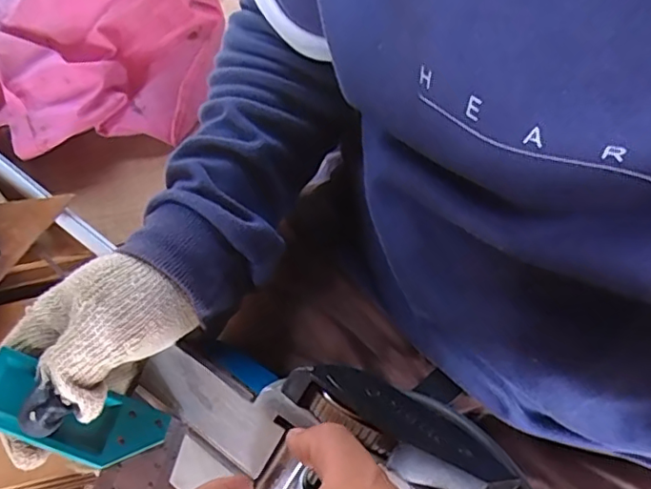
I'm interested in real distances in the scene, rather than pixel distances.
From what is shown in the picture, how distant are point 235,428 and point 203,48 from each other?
1.557 feet

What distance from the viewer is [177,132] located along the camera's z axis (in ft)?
2.06

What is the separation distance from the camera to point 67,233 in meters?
0.57

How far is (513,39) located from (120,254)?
8.19 inches

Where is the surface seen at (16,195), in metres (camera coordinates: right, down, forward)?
(-0.353, -0.057, 0.600)

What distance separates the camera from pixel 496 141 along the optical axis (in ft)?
0.87

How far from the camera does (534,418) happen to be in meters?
0.36

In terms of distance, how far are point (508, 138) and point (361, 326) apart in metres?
0.17

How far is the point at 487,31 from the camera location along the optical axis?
0.24 meters

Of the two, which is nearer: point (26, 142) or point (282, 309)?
point (282, 309)

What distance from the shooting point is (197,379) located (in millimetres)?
295

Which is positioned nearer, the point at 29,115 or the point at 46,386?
the point at 46,386

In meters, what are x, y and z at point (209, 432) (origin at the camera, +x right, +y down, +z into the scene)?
(-0.065, 0.104, 0.296)

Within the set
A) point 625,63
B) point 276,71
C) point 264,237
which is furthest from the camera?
point 276,71

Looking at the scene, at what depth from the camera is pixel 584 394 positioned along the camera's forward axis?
1.030 feet

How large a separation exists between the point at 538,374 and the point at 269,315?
167mm

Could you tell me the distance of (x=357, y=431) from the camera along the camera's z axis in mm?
271

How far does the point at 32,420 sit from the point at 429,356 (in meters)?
0.25

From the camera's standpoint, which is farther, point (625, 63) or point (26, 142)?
point (26, 142)

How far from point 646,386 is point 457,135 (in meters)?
0.15

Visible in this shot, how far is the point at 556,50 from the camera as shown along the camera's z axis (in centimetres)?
22.9

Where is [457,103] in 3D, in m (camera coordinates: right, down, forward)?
(0.056, -0.061, 0.270)

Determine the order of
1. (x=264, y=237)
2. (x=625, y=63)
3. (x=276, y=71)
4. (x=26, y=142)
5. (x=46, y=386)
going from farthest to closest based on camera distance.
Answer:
1. (x=26, y=142)
2. (x=276, y=71)
3. (x=264, y=237)
4. (x=46, y=386)
5. (x=625, y=63)
